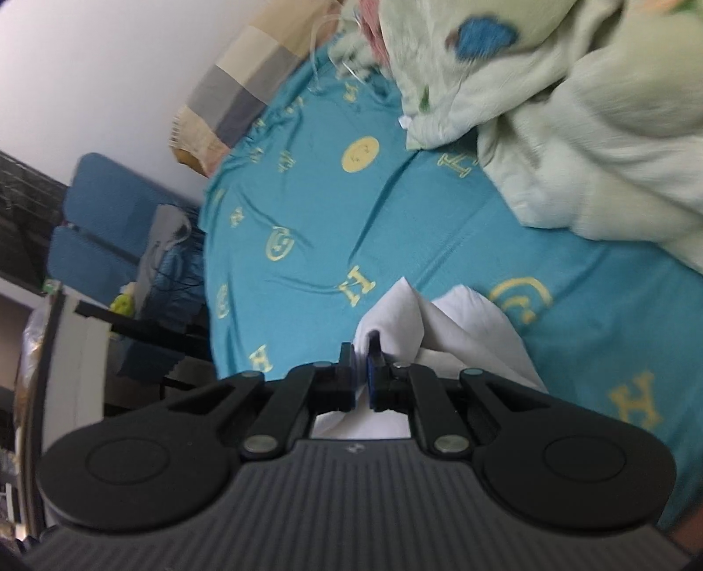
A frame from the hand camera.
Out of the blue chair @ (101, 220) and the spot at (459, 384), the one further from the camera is the blue chair @ (101, 220).
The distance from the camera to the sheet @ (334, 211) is 47.5 centimeters.
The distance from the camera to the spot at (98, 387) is 58.8 centimeters.
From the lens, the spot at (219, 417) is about 6.2 centimeters away.
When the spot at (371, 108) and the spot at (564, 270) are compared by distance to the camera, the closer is the spot at (564, 270).
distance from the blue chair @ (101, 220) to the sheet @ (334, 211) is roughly 129.2 centimeters
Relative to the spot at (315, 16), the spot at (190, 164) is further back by 29.3 centimeters.
